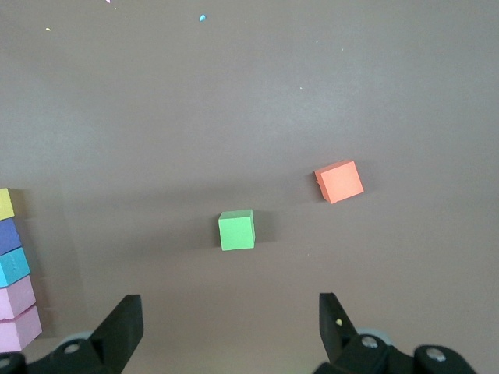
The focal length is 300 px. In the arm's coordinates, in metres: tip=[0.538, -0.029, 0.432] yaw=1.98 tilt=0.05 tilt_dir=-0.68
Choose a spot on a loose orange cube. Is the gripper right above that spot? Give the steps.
Loose orange cube: at (339, 180)
Where the gripper would land: (253, 187)
Error right in the picture ≈ 0.153 m
Error up in the picture ≈ 0.020 m
Picture right, in the arm's axes = (cos(yaw), sin(yaw)) = (cos(1.98), sin(1.98)) = (-0.398, 0.917)
Picture up, in the arm's axes = (-sin(yaw), cos(yaw)) = (-0.917, -0.398)
Move = error right × picture right + error up × picture up = 0.153 × (-0.398, 0.917) + 0.020 × (-0.917, -0.398) = (-0.079, 0.132) m
Target = tip + move = (0.538, -0.029) + (-0.079, 0.132) = (0.459, 0.103) m
Distance to move = √((-0.079)² + 0.132²) = 0.154 m
Lined up (within 0.02 m)? 0.154 ≥ 0.02, so no
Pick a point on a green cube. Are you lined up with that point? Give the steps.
Green cube: at (237, 231)
Where the gripper would land: (253, 187)
Error right in the picture ≈ -0.028 m
Error up in the picture ≈ -0.071 m
Picture right, in the arm's axes = (cos(yaw), sin(yaw)) = (cos(1.98), sin(1.98)) = (-0.398, 0.917)
Picture up, in the arm's axes = (-sin(yaw), cos(yaw)) = (-0.917, -0.398)
Move = error right × picture right + error up × picture up = -0.028 × (-0.398, 0.917) + (-0.071) × (-0.917, -0.398) = (0.076, 0.003) m
Target = tip + move = (0.538, -0.029) + (0.076, 0.003) = (0.614, -0.026) m
Distance to move = √(0.076² + 0.003²) = 0.076 m
Lined up (within 0.02 m)? 0.076 ≥ 0.02, so no
